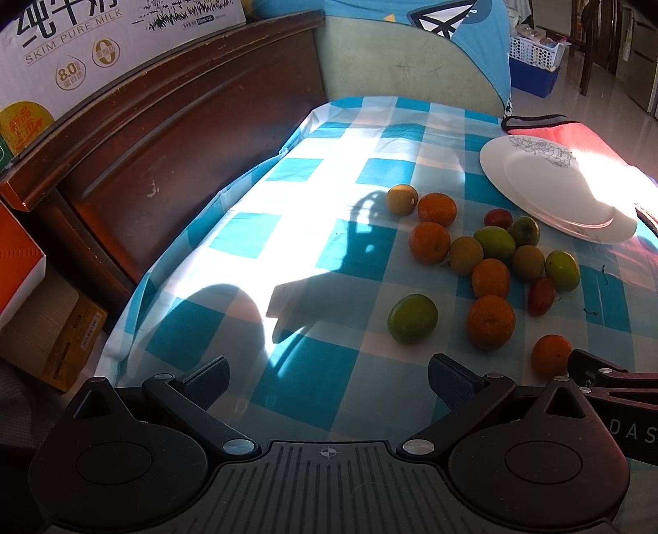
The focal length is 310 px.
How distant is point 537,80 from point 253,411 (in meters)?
1.960

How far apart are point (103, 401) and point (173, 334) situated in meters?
0.170

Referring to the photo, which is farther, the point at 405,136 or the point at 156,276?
the point at 405,136

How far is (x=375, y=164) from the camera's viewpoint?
1.073ft

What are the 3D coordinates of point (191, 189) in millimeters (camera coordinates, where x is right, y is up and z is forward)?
(-137, 93, 271)

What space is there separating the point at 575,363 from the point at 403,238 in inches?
6.60

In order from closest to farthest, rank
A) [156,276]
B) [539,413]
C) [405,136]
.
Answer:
1. [539,413]
2. [156,276]
3. [405,136]

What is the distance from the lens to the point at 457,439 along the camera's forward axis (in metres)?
0.061

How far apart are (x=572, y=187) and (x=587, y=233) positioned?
0.312 feet

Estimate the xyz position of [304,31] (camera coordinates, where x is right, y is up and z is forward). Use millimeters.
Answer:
(-38, 383, 348)

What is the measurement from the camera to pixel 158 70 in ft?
0.560

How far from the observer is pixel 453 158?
32.1cm

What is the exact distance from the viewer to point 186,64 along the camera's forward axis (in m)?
0.192

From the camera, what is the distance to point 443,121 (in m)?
0.388

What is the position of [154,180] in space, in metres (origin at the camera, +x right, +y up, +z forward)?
(-0.153, 0.090, 0.225)

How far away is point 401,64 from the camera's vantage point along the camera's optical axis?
39.2 centimetres

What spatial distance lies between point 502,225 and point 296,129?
0.328m

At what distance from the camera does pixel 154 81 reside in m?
0.172

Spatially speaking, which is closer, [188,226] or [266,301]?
[266,301]

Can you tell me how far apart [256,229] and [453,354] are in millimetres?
208

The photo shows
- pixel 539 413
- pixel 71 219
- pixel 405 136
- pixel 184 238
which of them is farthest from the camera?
pixel 405 136

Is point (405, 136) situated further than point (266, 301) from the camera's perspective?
Yes

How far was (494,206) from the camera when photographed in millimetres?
259
